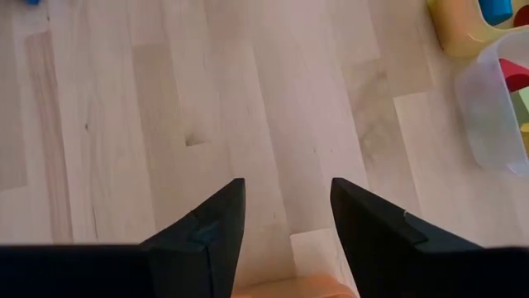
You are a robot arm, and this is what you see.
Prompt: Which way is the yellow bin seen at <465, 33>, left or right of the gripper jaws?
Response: For the yellow bin seen at <465, 33>, it's right.

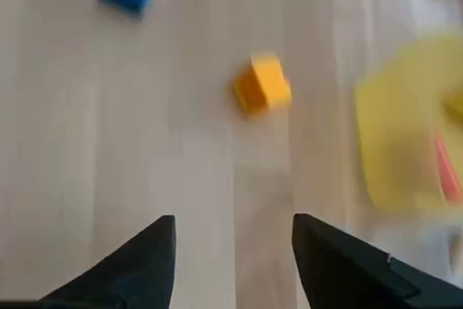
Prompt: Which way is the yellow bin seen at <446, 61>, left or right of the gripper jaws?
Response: For the yellow bin seen at <446, 61>, it's right.

